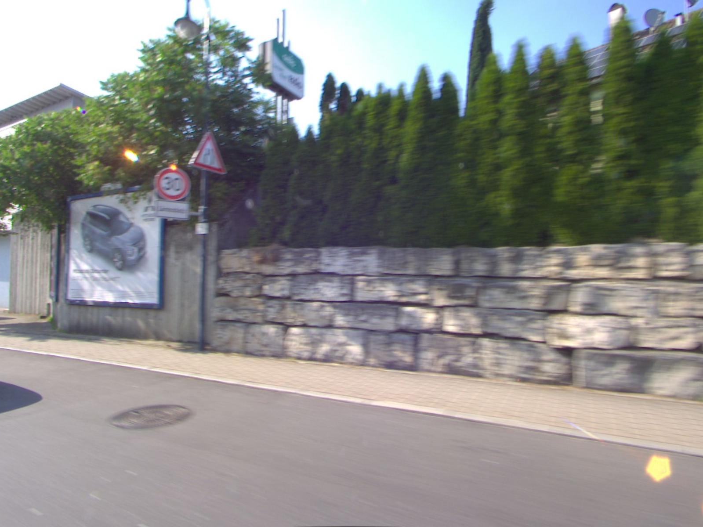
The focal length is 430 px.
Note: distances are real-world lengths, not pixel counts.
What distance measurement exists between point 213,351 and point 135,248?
3695 mm

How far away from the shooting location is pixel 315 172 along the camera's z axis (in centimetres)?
853

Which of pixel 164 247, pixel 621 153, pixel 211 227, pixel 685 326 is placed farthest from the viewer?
pixel 164 247

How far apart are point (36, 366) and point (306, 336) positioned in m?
4.55

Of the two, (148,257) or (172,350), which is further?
(148,257)

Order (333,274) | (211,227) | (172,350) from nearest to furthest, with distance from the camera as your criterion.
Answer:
(333,274)
(172,350)
(211,227)

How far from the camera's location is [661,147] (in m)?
6.08

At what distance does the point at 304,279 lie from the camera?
7963mm

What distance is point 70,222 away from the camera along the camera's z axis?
11.4m

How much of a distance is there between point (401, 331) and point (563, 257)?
104 inches

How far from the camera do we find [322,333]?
292 inches

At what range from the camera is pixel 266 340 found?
312 inches

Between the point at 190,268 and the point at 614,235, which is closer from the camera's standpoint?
the point at 614,235

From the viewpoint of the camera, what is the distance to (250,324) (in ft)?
27.0

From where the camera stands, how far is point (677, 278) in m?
5.62

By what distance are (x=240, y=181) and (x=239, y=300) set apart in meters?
3.21

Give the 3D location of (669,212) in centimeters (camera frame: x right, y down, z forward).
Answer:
(427, -66, 587)

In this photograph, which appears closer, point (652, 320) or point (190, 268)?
point (652, 320)

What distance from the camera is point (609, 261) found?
592 cm

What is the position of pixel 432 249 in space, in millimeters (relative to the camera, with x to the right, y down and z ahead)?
(1352, -224, 7273)

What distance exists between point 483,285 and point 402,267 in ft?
4.44

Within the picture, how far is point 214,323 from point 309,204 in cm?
314

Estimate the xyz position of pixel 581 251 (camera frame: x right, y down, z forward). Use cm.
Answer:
(322, -15, 610)
